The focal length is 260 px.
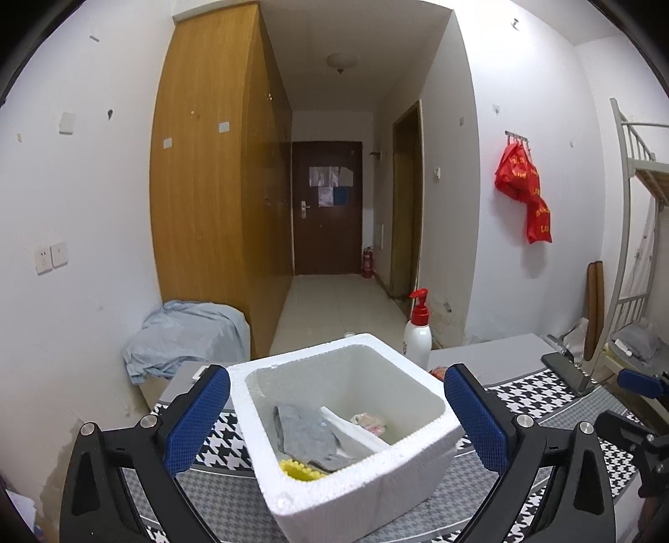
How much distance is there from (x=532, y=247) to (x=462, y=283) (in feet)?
1.823

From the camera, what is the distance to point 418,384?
22.5 cm

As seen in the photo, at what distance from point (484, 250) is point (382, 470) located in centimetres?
142.1

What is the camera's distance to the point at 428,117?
1.579 meters

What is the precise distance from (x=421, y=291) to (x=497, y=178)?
120.0cm

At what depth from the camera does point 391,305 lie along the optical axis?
9.034ft

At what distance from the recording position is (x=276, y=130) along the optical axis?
2068 millimetres

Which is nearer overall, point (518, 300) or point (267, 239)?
point (518, 300)

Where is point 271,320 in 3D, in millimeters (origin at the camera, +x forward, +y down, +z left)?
(2082, 244, 531)

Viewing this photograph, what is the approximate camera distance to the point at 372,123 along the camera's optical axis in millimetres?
3269

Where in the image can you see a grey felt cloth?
[307, 437]

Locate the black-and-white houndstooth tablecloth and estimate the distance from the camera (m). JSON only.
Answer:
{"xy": [218, 493], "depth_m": 0.224}

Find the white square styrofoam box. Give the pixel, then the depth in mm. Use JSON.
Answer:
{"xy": [293, 508], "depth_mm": 106}

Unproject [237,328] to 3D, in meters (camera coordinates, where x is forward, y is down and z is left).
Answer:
(1.275, 0.196, 0.517)

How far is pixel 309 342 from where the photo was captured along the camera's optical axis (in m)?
2.047

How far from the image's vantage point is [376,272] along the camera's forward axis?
3.629 m

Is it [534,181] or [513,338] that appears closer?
[513,338]

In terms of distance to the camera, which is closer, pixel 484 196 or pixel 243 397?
pixel 243 397

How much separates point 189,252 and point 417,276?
1773 mm

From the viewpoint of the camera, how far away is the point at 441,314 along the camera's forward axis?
1.725 m
